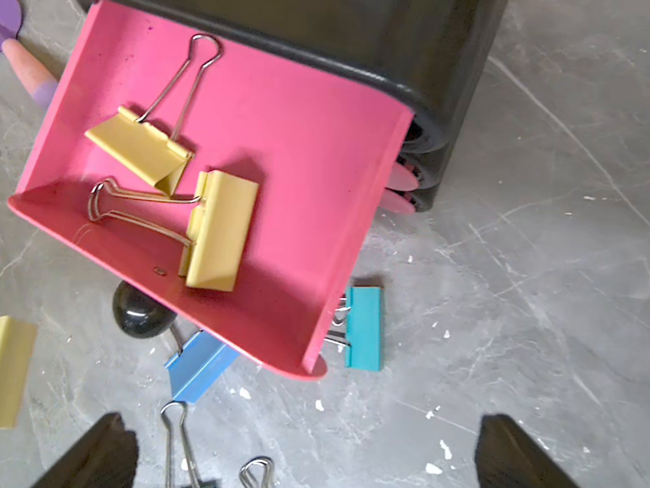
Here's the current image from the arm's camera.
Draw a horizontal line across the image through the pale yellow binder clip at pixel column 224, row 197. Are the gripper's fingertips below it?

Yes.

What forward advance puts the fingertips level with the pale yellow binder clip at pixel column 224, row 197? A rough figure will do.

122 mm.

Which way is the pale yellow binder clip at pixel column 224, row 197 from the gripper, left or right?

Left.

